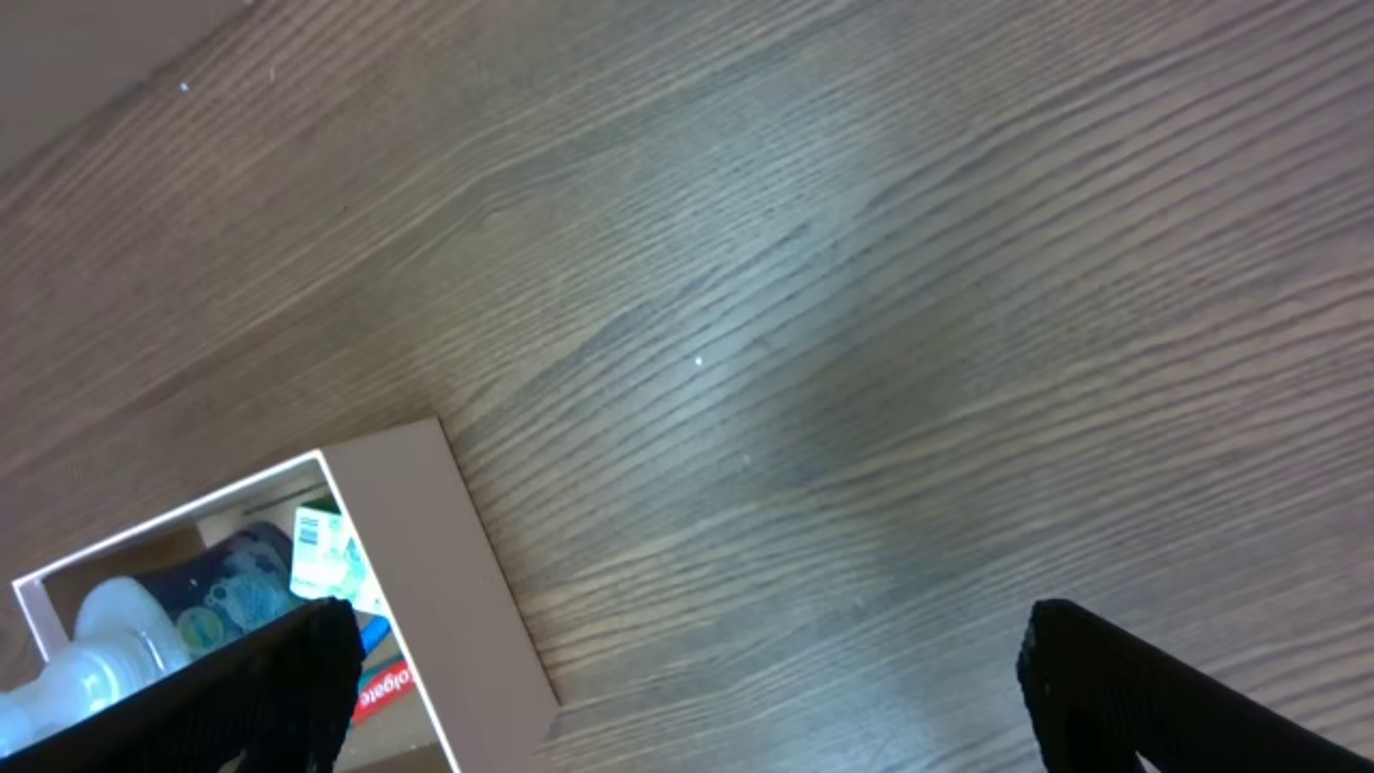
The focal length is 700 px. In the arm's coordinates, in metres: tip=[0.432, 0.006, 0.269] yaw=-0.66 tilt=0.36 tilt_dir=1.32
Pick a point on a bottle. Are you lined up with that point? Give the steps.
Bottle: pixel (164, 615)
Where the gripper would land: (762, 398)
Error right in the picture ≈ -0.283 m
Error up in the picture ≈ -0.103 m
Picture right, in the arm's axes = (cos(yaw), sin(yaw)) = (cos(-0.66), sin(-0.66)) = (0.790, -0.613)
Picture up, in the arm's axes = (-sin(yaw), cos(yaw)) = (0.613, 0.790)
Move = error right × picture right + error up × picture up = -0.283 × (0.790, -0.613) + (-0.103) × (0.613, 0.790) = (-0.287, 0.092) m
Target = tip + move = (0.432, 0.006) + (-0.287, 0.092) = (0.145, 0.098) m
Distance to move = √((-0.287)² + 0.092²) = 0.301 m
Lined up (within 0.02 m)? 0.301 ≥ 0.02, so no
